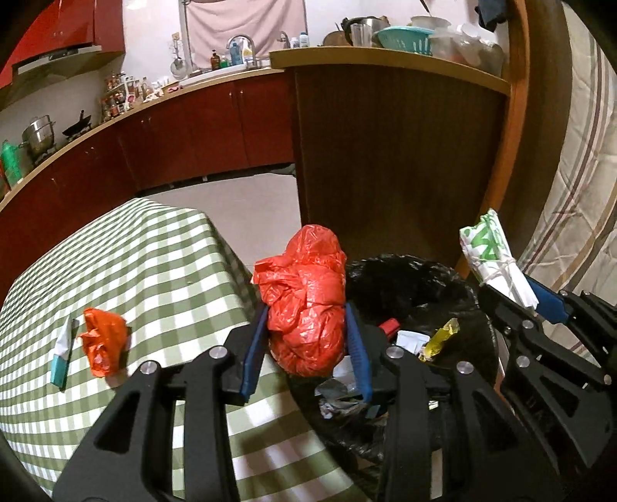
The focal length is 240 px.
### quick check: the spot at column 332, row 222 or the spot at column 324, row 109 closer to cam?
the spot at column 324, row 109

### Kindly provide the distance between the spot at column 243, row 100 and the spot at column 141, row 150.
about 35.2 inches

### How much farther than the spot at column 305, row 149 is the spot at column 243, row 100 from the camera?
about 30.7 inches

### Could you check which is nearer to the camera, the spot at column 141, row 150 or the spot at column 275, row 351?
the spot at column 275, row 351

